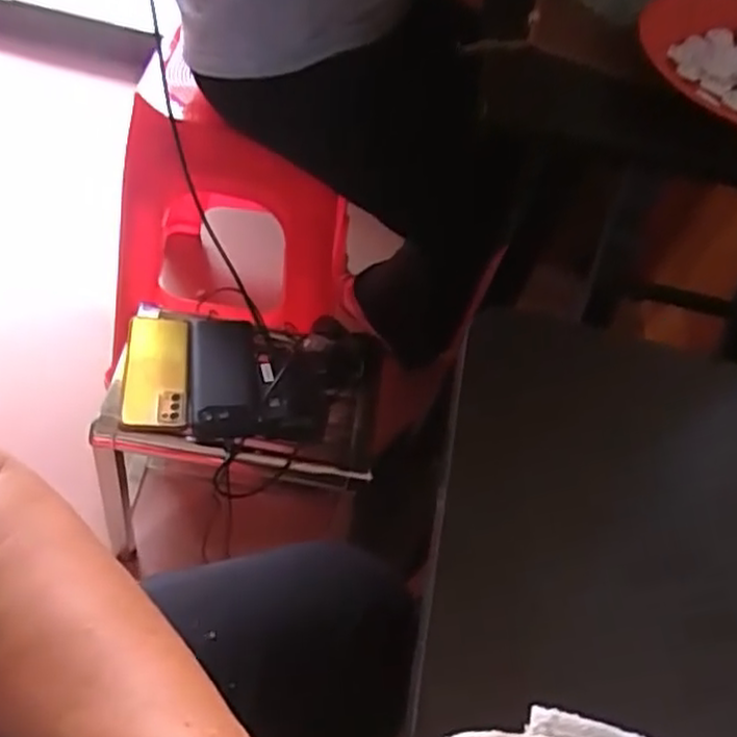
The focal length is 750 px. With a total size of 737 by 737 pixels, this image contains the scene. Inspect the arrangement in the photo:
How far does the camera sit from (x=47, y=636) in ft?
0.819

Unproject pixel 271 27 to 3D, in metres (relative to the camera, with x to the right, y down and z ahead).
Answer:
(-0.109, -0.373, 0.831)

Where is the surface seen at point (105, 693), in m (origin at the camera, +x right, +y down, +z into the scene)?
(-0.086, 0.105, 0.237)

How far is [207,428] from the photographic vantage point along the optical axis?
2.676ft

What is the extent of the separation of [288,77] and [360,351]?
1.064 ft

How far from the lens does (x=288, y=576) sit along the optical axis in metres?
0.600

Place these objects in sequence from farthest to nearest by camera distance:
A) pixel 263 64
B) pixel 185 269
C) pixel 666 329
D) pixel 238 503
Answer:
1. pixel 185 269
2. pixel 238 503
3. pixel 263 64
4. pixel 666 329

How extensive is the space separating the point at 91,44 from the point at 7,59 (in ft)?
0.632

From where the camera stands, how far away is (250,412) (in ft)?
2.712

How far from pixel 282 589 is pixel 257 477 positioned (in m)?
0.256

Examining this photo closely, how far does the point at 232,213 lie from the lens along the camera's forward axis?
60.52 inches

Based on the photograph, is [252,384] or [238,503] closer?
[252,384]

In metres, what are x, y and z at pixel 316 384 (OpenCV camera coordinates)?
(-0.064, 0.020, 0.900)

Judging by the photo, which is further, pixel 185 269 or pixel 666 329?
pixel 185 269

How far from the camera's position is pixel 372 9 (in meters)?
0.802

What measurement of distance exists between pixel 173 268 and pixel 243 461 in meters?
0.729

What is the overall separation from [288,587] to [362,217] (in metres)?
0.935

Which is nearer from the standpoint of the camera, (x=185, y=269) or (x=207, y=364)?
(x=207, y=364)

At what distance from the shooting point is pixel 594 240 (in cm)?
76.0

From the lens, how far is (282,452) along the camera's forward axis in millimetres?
838

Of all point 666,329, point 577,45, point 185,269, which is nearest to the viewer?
point 577,45

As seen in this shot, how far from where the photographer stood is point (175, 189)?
932 mm

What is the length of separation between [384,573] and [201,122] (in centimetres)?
56.1
